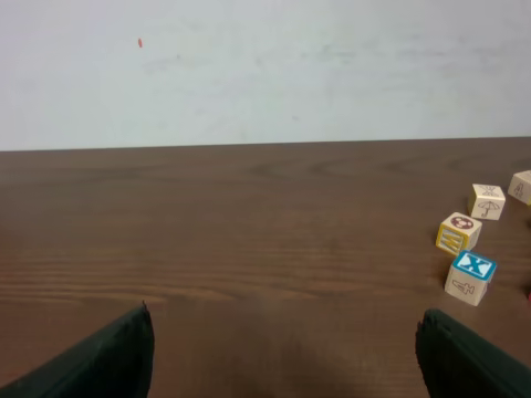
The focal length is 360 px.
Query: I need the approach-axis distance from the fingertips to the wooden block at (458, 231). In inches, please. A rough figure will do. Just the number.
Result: 9
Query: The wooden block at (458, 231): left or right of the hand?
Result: right
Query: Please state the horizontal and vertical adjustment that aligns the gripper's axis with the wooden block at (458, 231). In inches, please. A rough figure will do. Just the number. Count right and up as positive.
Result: 7, -4
